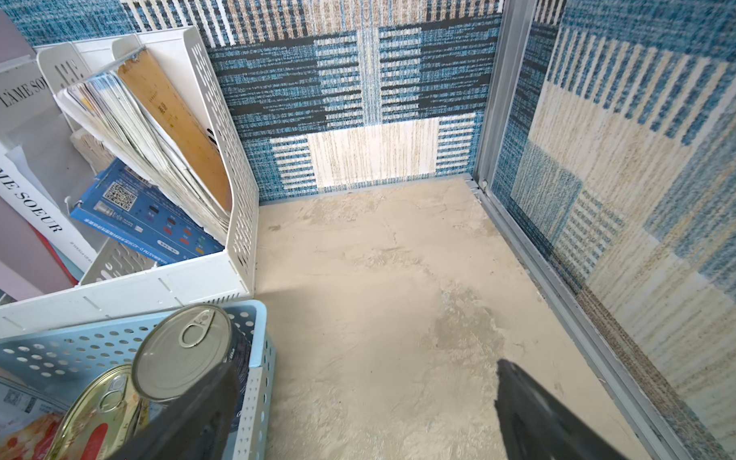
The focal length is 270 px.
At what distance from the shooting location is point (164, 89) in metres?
0.371

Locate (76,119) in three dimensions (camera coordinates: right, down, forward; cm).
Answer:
(-28.8, -10.2, 26.3)

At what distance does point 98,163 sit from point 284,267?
268mm

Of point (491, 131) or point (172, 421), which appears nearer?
point (172, 421)

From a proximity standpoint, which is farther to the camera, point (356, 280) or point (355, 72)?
point (355, 72)

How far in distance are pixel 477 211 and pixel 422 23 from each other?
29.9cm

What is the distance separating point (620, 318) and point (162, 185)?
57.1 cm

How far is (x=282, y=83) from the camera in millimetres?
456

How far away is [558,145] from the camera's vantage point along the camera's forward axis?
1.281ft

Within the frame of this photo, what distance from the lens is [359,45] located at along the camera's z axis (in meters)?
0.436

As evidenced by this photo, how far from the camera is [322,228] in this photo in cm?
48.0

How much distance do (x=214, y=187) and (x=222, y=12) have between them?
23.9 centimetres

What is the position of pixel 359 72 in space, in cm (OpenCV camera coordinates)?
(-1.4, -25.1, 46.0)

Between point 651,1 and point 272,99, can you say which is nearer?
point 651,1

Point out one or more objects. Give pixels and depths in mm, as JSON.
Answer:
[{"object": "basket", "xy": [250, 387], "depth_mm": 222}, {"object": "pull-tab can", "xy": [179, 351], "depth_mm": 222}]

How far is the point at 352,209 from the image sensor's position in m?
0.510

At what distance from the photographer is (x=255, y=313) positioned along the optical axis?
28.3cm

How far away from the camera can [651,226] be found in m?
0.283
